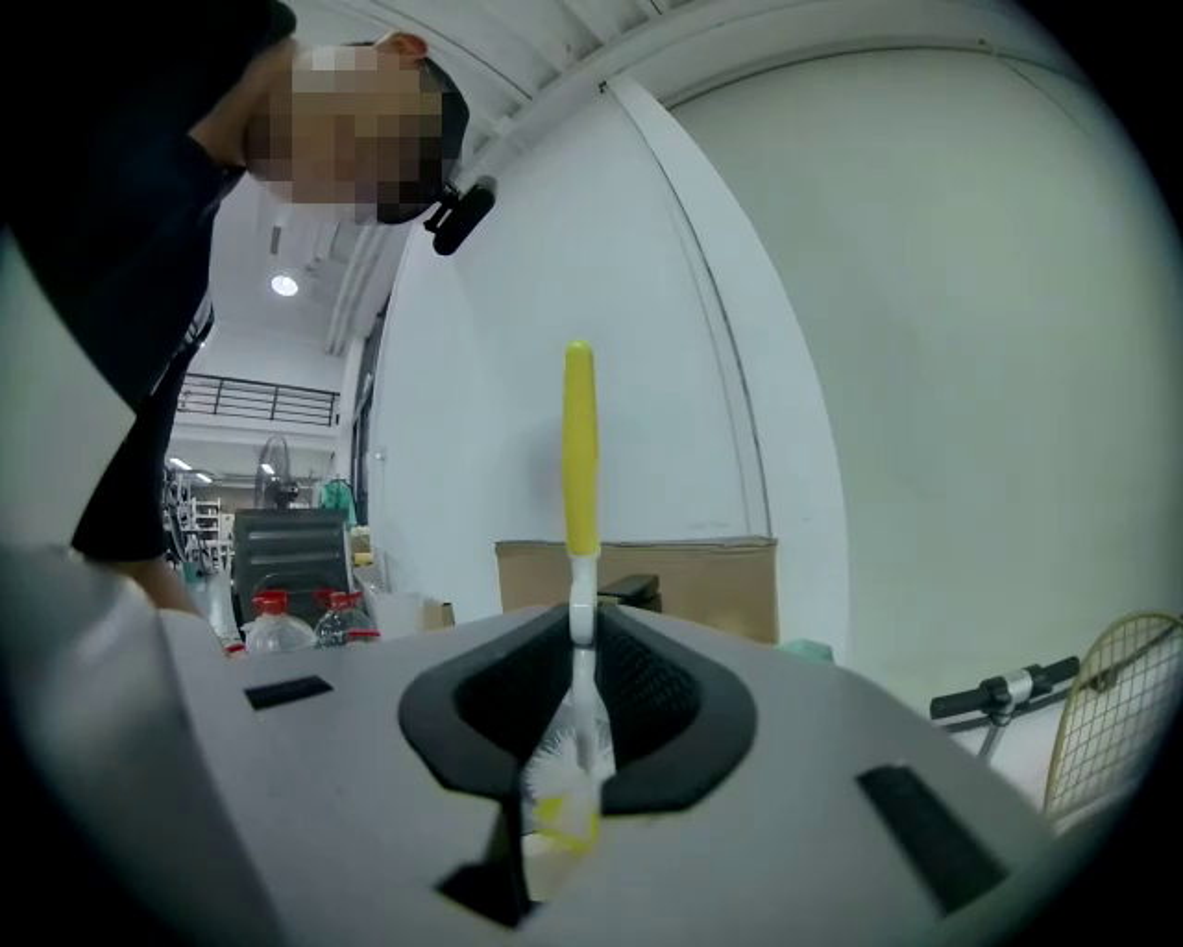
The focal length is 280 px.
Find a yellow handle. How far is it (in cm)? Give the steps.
Position in the image: (581, 442)
Edges: (578, 343), (581, 553)
Size in pixels = √((581 − 578)² + (553 − 343)²) = 210 px
Real size ≈ 8.5 cm
Distance = focal length × real size / size in pixels = 280 × 8.5 / 210 = 11.3 cm
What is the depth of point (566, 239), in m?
0.631
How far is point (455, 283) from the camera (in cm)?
105.6
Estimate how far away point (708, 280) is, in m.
0.401
